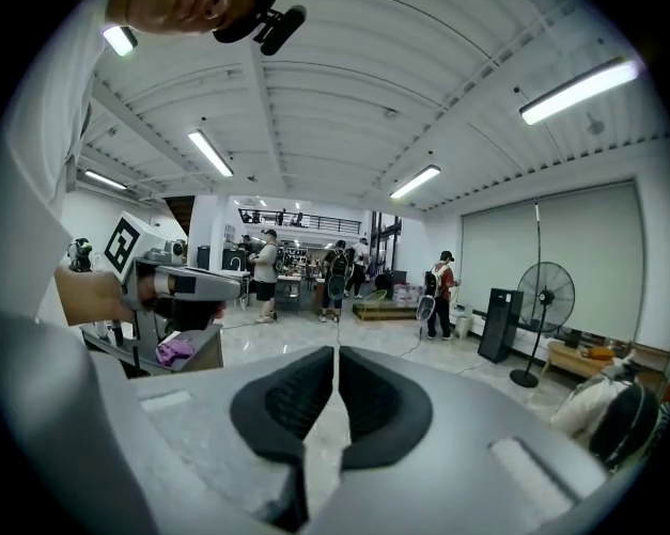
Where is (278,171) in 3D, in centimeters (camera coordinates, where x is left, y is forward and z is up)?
(99.8, 248.6, 168.6)

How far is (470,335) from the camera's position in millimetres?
2530

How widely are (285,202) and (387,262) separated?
12.403 ft

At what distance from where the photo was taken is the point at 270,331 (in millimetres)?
2437

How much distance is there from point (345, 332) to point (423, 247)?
348.1 centimetres

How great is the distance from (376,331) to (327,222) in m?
3.475

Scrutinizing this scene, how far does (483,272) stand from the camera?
2.656 meters

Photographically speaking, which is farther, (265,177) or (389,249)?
(389,249)

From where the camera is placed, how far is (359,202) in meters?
3.798

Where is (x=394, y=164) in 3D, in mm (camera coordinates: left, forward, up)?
(-974, 2269, 1685)

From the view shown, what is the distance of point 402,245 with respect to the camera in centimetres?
547.1

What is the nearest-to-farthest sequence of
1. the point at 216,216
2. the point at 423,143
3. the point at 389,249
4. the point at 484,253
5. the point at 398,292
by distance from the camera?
the point at 423,143, the point at 484,253, the point at 216,216, the point at 398,292, the point at 389,249

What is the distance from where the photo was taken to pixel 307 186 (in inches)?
135.26

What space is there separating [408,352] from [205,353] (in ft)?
7.933

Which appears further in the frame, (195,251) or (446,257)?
(195,251)

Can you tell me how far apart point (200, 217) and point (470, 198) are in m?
6.516

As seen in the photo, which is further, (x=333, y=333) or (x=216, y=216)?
(x=216, y=216)

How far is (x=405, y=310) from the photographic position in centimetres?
383.3

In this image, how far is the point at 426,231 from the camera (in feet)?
14.086

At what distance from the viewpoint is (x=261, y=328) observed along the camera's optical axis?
8.163 feet

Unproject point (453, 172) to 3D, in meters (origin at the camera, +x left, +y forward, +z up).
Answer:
(-2.075, 2.174, 1.675)

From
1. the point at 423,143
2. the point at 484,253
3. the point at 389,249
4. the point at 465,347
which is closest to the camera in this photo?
the point at 423,143

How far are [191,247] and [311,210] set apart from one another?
3.477 meters
